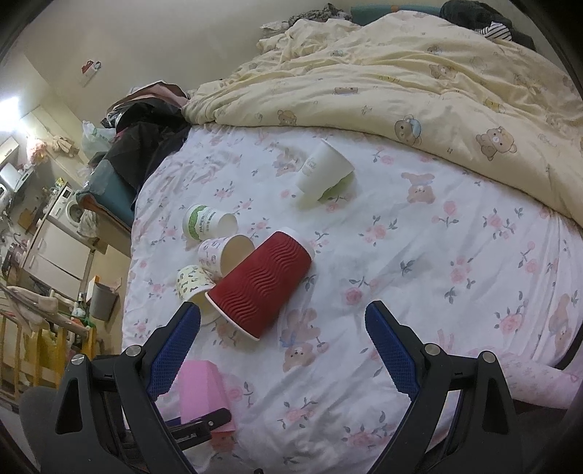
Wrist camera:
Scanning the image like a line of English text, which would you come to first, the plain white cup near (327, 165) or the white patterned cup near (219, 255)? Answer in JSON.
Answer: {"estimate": "the white patterned cup"}
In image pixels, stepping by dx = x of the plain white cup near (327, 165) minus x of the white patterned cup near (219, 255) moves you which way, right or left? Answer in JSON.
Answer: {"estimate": "right"}
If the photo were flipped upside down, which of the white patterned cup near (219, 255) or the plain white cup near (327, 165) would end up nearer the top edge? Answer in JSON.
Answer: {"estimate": "the white patterned cup"}
